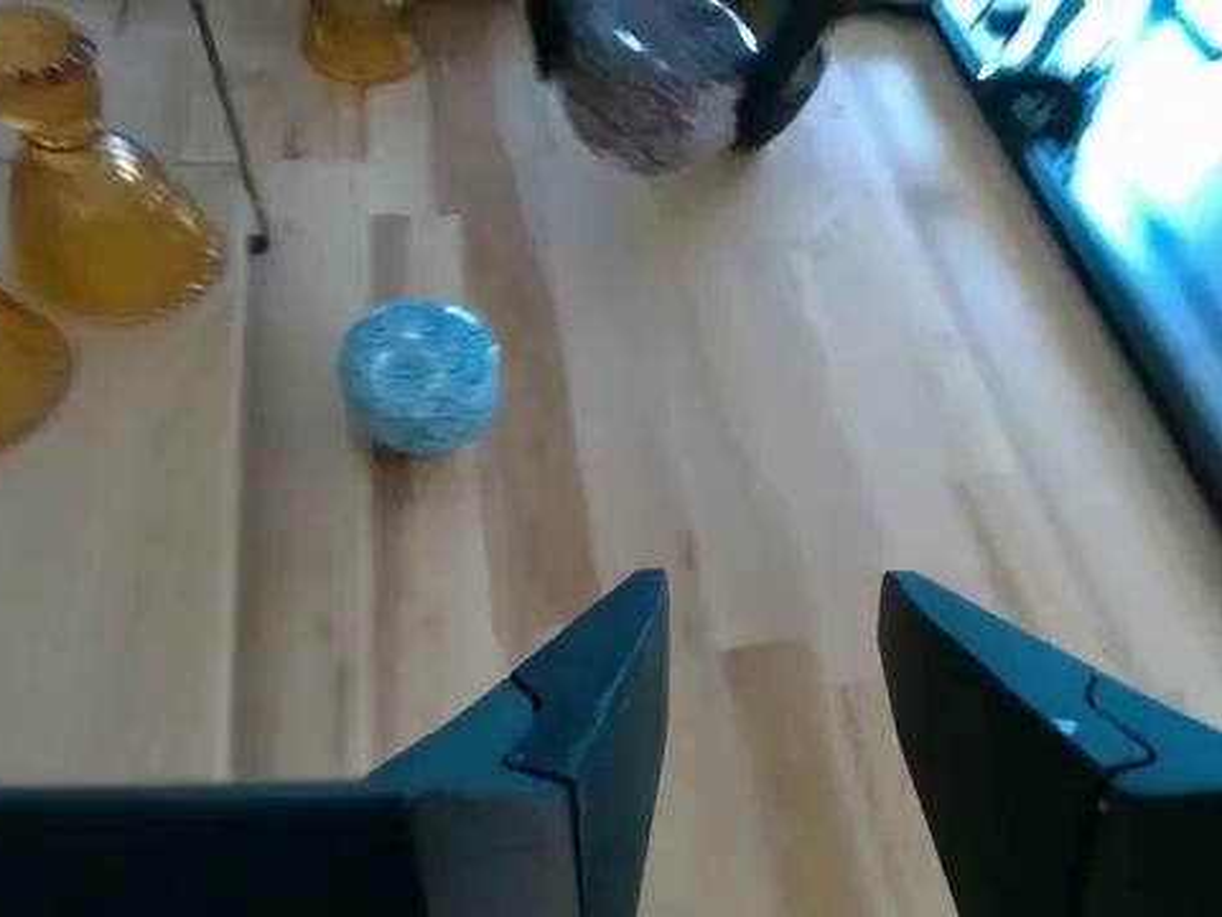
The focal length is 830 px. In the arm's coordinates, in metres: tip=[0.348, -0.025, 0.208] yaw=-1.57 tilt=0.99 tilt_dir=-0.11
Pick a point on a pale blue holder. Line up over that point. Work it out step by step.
Pale blue holder: pixel (421, 355)
Spot straight below the gripper: (634, 874)
Error right in the image ~ -0.101 m
Error up in the image ~ 0.177 m
Image right, in the arm's axes = (cos(yaw), sin(yaw)) = (cos(-1.57), sin(-1.57)) = (0.001, -1.000)
Image up, in the arm's axes = (-sin(yaw), cos(yaw)) = (1.000, 0.001)
Move = error right * image right + error up * image up = -0.101 * (0.001, -1.000) + 0.177 * (1.000, 0.001) = (0.177, 0.101) m
New position = tip + move = (0.348, -0.025) + (0.177, 0.101) = (0.525, 0.076) m
Length of the move = sqrt(0.177**2 + 0.101**2) = 0.204 m
Lined up before moving (within 0.02 m)? 0.204 >= 0.02, so no
